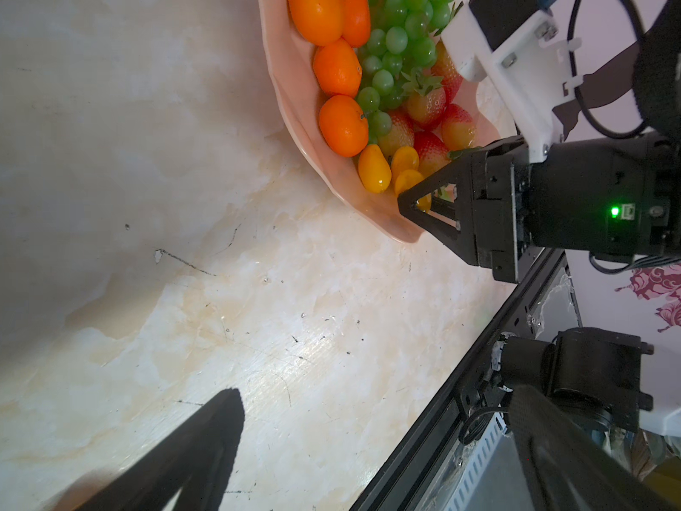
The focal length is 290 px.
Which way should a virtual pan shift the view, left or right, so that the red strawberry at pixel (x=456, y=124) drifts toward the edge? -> Left
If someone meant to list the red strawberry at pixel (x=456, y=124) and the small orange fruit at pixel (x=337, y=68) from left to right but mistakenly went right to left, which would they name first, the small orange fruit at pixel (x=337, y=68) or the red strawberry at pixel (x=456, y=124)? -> The red strawberry
